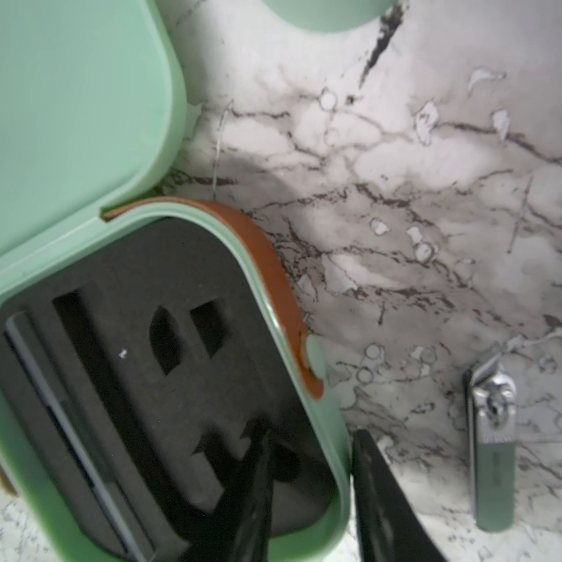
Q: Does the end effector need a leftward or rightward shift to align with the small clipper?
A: Right
